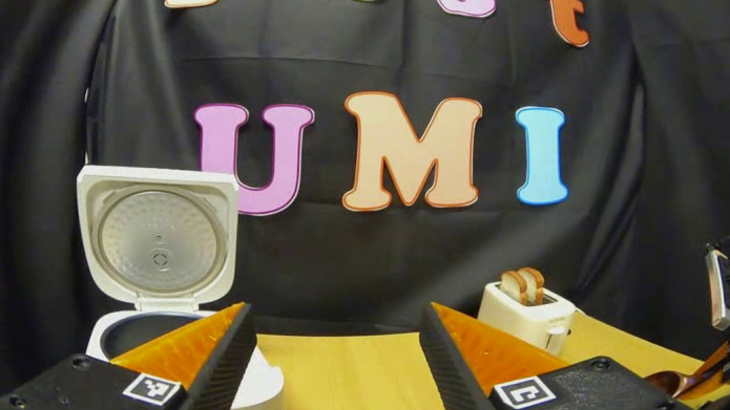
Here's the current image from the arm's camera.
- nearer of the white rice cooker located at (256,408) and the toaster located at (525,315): white rice cooker
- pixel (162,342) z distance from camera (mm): 102
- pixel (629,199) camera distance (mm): 839
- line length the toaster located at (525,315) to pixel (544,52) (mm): 809
